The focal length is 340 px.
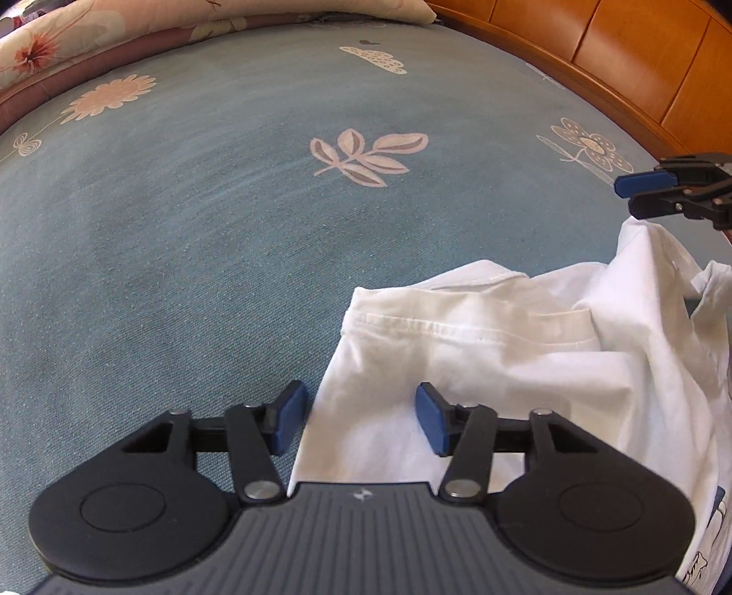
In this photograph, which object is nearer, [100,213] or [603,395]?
[603,395]

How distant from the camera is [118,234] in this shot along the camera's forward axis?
0.602 ft

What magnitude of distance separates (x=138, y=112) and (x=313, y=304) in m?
0.323

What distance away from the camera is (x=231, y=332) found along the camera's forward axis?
0.544ft

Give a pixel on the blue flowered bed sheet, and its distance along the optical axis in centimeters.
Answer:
[206, 229], 19.8 centimeters

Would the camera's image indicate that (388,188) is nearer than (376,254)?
No

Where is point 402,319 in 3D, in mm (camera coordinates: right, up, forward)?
(19, -5, 156)

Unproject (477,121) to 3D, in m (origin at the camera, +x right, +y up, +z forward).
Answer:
(0.136, 0.220, 0.340)

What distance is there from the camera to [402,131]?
0.291 metres

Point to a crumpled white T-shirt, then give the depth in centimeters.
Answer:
[503,356], 13.1 centimeters

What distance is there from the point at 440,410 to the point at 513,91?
57.5 cm

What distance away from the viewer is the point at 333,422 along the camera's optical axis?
14.2 centimetres

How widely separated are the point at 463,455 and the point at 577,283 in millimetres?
182

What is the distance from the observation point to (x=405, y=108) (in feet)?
1.052

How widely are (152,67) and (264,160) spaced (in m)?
0.378

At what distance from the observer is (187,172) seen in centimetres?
22.4

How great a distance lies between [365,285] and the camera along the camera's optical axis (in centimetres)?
19.4

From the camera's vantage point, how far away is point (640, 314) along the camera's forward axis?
0.119m

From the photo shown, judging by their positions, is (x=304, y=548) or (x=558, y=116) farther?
(x=558, y=116)
